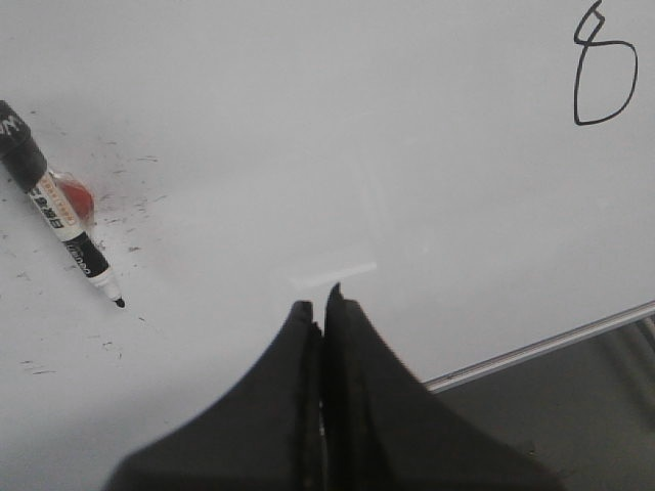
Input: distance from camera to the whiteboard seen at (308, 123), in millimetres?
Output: 332
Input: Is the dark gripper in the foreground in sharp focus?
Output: No, the dark gripper in the foreground looks blurry.
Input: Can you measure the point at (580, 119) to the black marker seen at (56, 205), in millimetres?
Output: 372
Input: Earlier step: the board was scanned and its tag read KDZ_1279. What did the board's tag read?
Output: The board's tag read KDZ_1279.
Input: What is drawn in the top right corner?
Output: A black figure like an 8
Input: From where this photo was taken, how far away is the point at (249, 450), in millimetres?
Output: 60
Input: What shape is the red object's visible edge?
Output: Rounded
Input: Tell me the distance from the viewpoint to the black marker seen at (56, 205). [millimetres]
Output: 284
